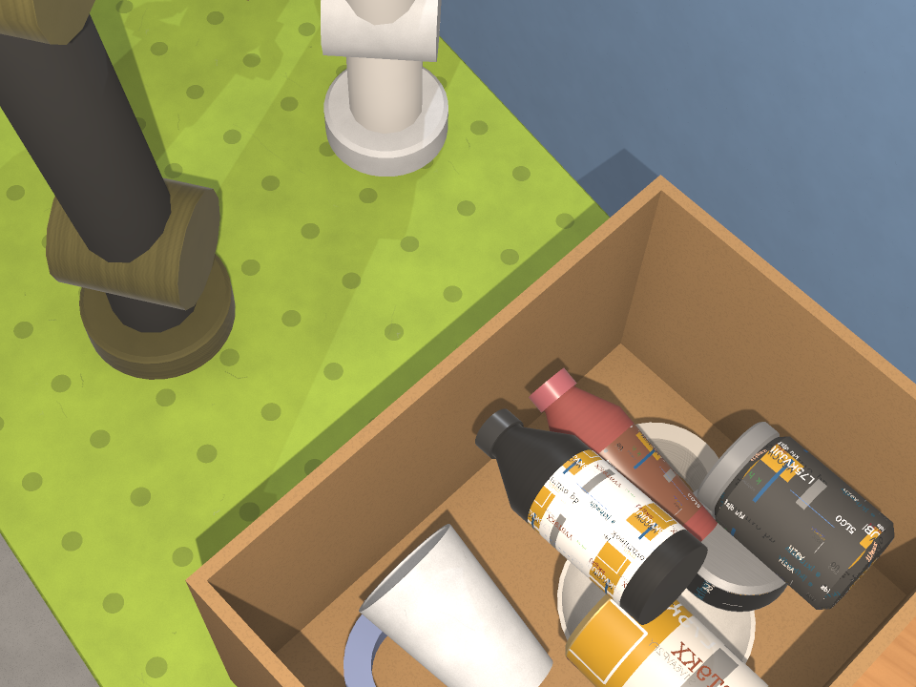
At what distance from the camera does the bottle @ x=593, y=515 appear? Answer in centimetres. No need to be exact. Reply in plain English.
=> Maybe 85 cm.
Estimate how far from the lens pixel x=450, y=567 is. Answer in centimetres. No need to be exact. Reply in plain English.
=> I'd say 93 cm.
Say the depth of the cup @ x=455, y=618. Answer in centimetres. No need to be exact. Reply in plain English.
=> I'd say 92 cm.
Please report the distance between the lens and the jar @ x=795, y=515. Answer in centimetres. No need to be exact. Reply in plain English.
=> Maybe 89 cm.
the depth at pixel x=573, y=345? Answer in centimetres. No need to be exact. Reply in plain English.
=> About 105 cm.
